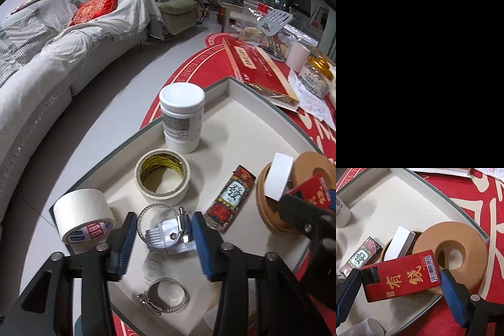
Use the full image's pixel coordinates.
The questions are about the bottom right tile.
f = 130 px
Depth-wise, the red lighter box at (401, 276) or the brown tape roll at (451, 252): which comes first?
the red lighter box
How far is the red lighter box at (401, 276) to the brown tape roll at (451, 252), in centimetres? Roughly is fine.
7 cm
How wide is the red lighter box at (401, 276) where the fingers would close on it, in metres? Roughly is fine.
0.03 m
